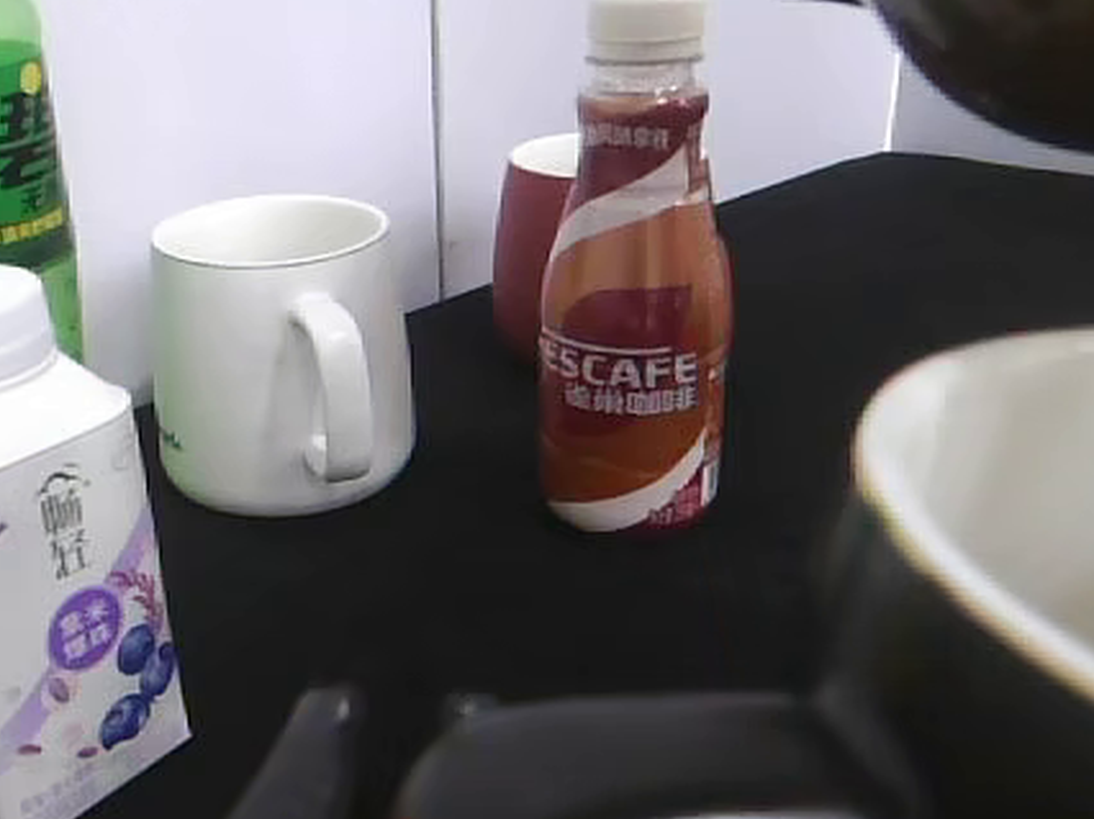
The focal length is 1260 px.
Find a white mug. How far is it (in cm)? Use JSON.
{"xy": [281, 347], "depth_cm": 38.4}
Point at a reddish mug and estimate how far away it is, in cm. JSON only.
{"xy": [532, 232], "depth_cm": 48.5}
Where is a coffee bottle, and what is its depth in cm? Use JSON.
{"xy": [635, 258], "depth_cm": 34.9}
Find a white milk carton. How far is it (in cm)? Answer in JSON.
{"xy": [11, 553], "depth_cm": 25.1}
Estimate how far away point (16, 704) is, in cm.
26.0
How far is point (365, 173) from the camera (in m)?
0.541
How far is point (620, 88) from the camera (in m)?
0.340
